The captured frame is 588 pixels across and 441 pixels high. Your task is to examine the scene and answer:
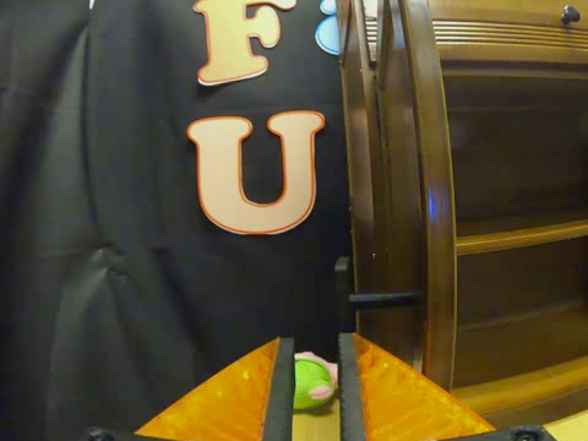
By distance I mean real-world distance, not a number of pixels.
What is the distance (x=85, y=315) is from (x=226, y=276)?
0.36 meters

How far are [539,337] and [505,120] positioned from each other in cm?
50.4

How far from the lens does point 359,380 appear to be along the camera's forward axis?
0.11 meters

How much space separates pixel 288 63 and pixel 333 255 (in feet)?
1.74

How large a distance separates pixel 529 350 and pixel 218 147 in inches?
32.50

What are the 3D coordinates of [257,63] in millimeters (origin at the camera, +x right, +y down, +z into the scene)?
(-90, -421, 858)

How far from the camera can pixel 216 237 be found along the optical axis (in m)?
0.94

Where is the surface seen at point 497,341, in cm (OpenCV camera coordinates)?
(39.2, 28.6, 66.9)

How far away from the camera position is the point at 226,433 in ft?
0.28

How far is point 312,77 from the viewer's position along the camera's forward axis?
85.5 cm

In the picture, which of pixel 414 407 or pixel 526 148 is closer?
pixel 414 407

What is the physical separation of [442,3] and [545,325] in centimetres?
72.1

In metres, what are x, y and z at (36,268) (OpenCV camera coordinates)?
(-0.503, 0.129, 0.648)

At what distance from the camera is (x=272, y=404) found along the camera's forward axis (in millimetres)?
100

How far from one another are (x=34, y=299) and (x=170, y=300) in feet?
1.26

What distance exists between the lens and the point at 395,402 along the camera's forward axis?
0.317 feet

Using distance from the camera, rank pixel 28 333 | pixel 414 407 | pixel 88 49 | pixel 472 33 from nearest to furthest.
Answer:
pixel 414 407, pixel 472 33, pixel 28 333, pixel 88 49

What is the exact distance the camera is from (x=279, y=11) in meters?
0.84

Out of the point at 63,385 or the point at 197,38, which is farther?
the point at 197,38

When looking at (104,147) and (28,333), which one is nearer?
(28,333)

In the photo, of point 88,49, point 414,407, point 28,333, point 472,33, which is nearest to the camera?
point 414,407

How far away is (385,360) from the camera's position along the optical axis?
4.83 inches

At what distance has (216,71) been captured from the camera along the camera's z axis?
870 millimetres
